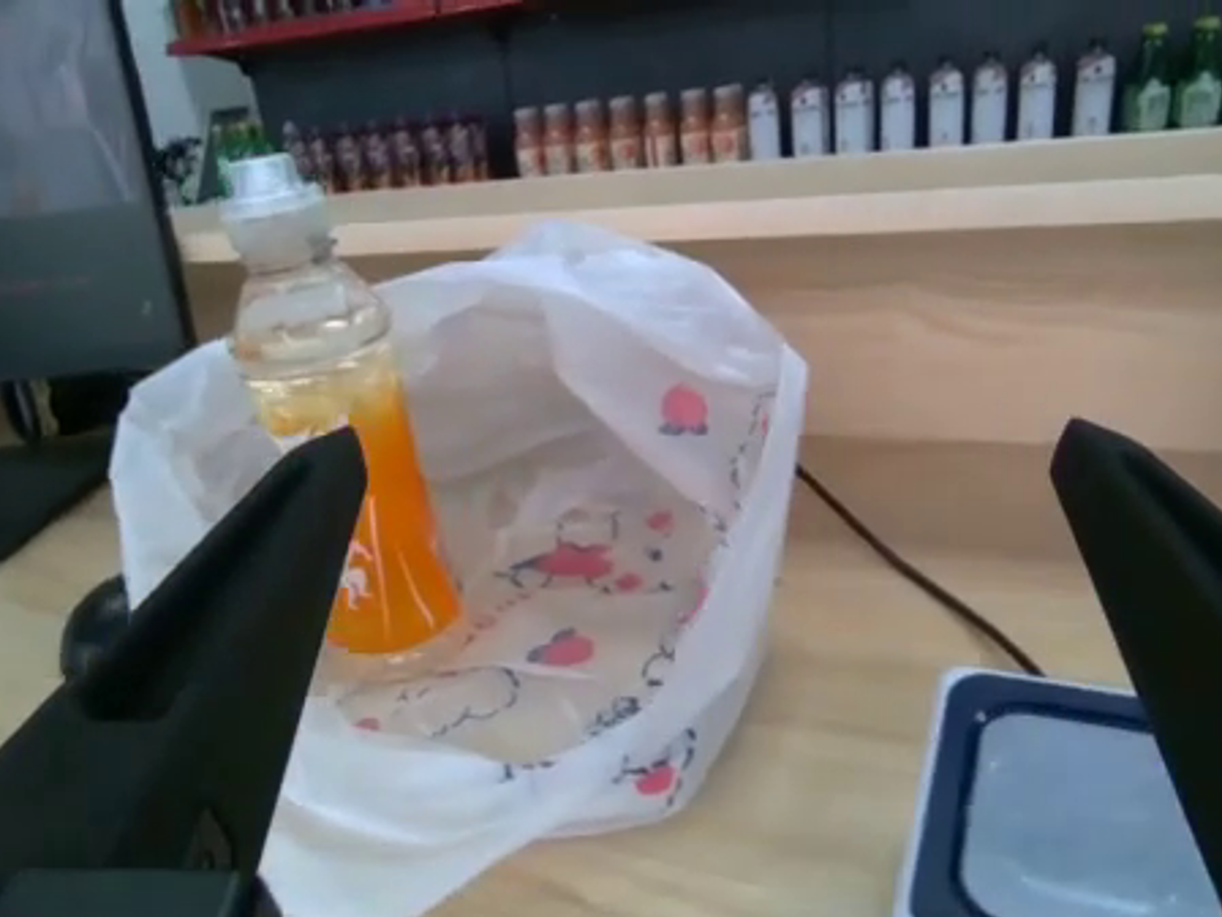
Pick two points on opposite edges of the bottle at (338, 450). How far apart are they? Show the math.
Real size ≈ 24.0 cm
Endpoints: (266, 159), (395, 676)
Size in the image = √((395 - 266)² + (676 - 159)²) = 533 px
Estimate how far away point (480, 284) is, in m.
0.43
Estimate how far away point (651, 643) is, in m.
0.43
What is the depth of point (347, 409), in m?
0.37
